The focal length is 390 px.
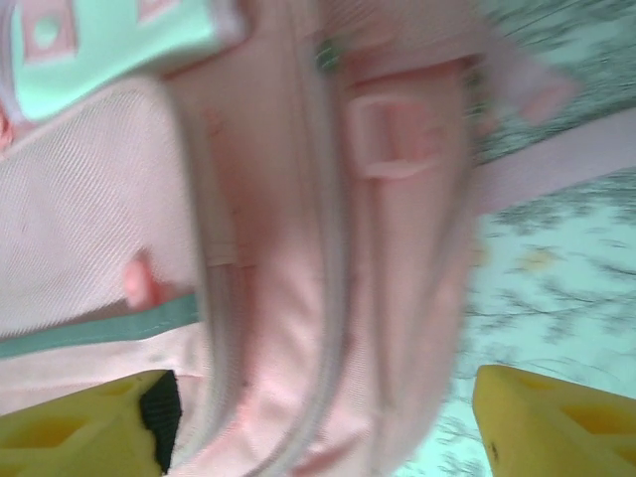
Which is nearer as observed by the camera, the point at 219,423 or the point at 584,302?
the point at 219,423

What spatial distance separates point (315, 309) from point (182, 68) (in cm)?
11.5

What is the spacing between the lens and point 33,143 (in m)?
0.174

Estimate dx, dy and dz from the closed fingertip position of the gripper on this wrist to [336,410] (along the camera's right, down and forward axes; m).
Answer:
(0.005, 0.028, 0.050)

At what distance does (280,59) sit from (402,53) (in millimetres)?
53

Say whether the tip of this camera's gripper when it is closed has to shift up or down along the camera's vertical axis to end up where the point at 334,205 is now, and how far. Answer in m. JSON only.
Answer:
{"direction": "up", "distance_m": 0.048}

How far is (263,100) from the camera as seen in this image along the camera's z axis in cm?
15.6

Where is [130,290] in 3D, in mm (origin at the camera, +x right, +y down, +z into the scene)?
(-74, 20, 150)

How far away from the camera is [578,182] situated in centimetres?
19.2

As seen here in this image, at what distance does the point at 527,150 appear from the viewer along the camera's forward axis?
0.661 ft

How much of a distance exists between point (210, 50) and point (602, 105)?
0.186 metres

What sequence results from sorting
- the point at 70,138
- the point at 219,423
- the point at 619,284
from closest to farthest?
the point at 219,423 < the point at 70,138 < the point at 619,284

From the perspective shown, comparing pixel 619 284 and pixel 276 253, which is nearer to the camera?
pixel 276 253

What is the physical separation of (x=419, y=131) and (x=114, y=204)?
0.417 feet

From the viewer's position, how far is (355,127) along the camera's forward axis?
0.155m

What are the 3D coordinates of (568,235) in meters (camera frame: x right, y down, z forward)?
(0.125, -0.002, 0.194)

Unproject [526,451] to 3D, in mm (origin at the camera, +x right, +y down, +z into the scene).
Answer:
(38, 40, 72)

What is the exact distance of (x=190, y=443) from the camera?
0.438 feet

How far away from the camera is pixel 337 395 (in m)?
0.143

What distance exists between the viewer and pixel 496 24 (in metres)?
0.206

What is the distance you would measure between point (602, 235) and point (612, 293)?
0.029m

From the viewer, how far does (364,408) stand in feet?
0.473

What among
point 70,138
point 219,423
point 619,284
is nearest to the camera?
point 219,423

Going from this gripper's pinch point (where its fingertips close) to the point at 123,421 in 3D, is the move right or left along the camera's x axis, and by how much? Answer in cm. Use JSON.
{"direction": "left", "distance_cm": 3.7}

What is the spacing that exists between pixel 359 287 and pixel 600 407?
86 mm

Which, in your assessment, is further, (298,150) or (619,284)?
(619,284)

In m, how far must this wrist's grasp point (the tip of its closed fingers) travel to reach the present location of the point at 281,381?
0.054
